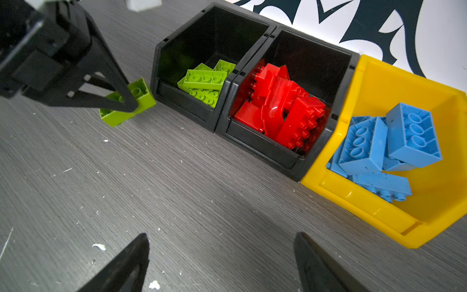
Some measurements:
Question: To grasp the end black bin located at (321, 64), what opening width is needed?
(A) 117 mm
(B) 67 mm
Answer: (A) 117 mm

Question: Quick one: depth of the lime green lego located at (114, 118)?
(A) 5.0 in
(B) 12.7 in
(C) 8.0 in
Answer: (C) 8.0 in

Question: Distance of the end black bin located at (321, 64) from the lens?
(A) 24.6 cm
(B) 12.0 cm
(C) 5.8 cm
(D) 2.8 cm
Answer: (A) 24.6 cm

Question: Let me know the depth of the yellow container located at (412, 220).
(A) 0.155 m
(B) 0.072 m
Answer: (A) 0.155 m

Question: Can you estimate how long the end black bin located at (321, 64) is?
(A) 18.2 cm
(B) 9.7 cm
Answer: (A) 18.2 cm

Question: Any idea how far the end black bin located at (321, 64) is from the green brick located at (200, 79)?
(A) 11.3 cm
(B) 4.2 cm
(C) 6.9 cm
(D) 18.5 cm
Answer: (D) 18.5 cm

